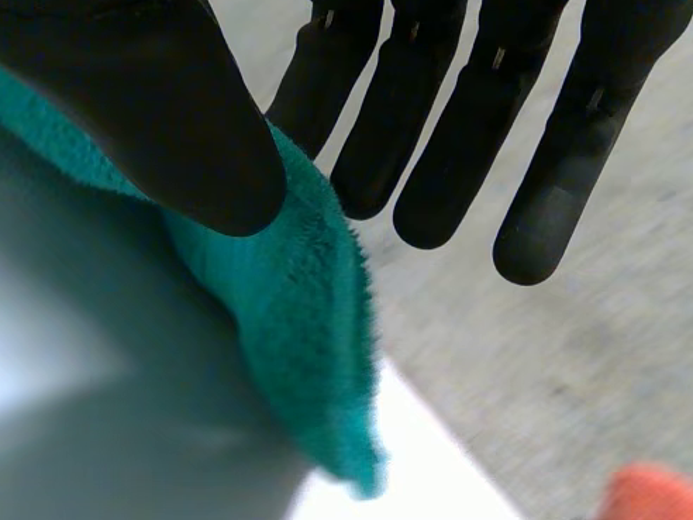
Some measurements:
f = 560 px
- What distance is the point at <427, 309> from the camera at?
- 53.3 centimetres
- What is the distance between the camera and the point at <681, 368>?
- 46.5 centimetres
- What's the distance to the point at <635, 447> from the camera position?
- 48.1 centimetres
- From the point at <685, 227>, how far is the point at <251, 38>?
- 44.4 centimetres
